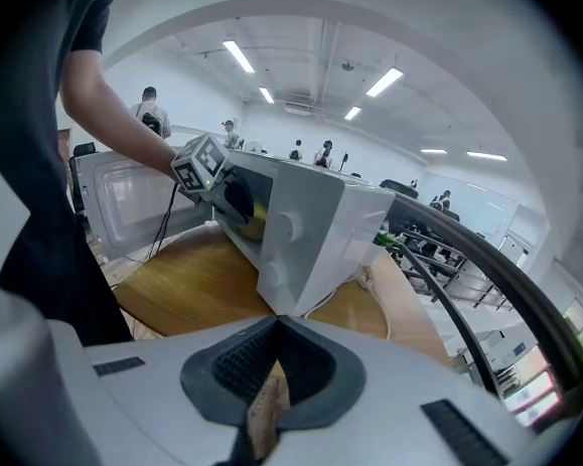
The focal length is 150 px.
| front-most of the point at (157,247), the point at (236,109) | the point at (157,247) |
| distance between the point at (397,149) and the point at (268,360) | 6.9 meters |
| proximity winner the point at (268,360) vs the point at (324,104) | the point at (268,360) |
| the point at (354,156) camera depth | 5.1 meters |
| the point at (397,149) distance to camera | 4.8 meters |
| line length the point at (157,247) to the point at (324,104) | 6.2 meters |
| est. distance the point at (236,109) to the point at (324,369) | 6.4 meters |
